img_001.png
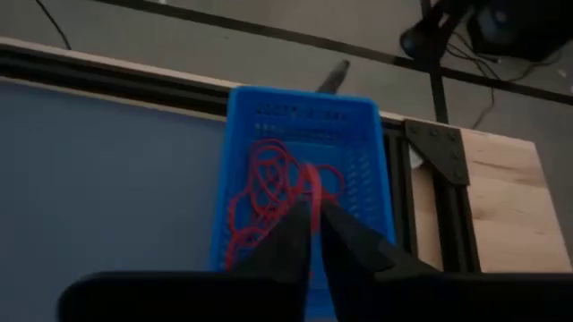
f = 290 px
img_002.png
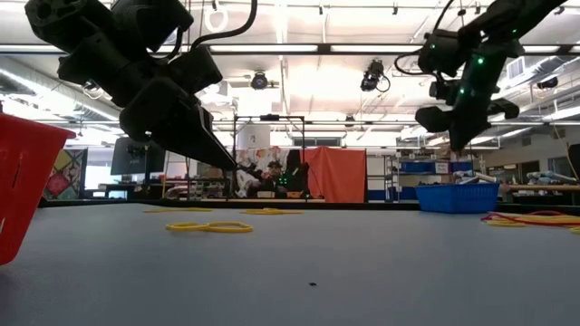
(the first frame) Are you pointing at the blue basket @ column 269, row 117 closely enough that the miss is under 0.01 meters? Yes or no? no
